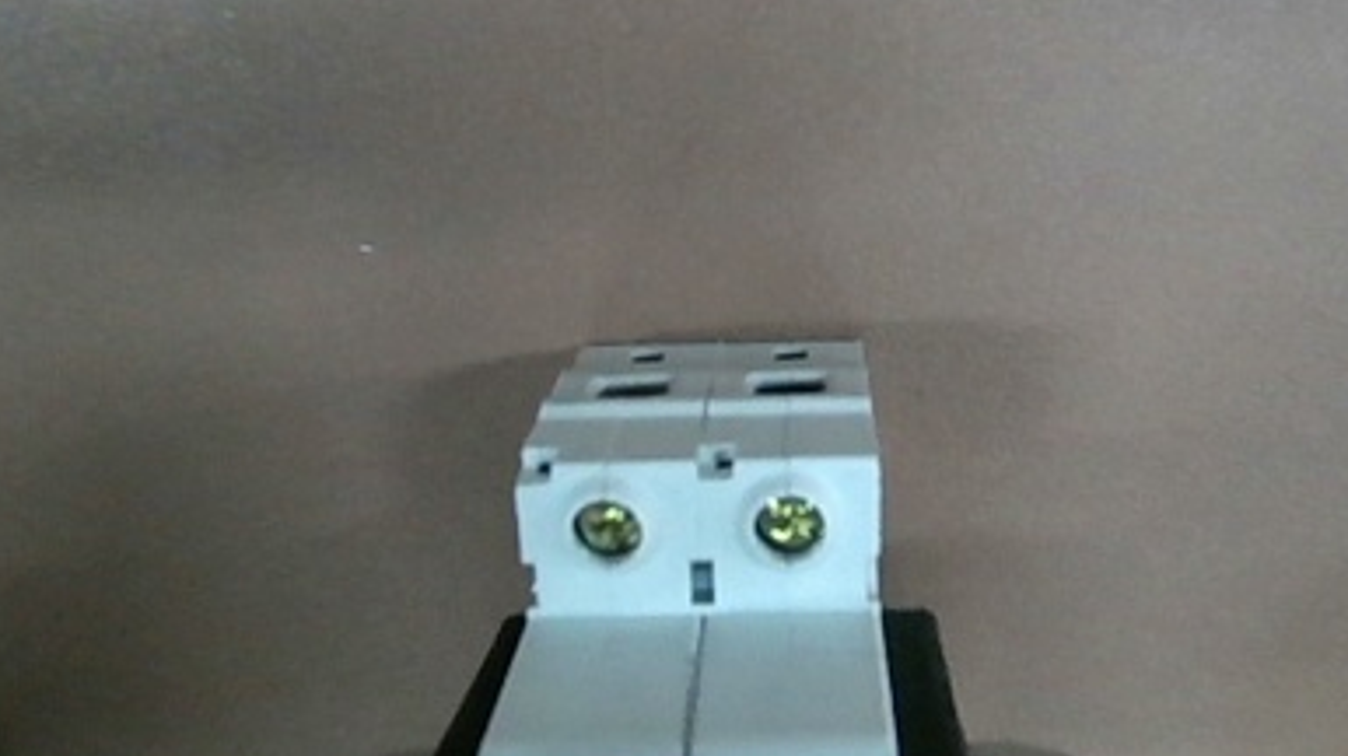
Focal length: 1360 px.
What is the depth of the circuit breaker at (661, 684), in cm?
12.8
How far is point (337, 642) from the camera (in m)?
0.181
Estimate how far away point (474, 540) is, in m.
0.178
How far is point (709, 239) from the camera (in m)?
0.169
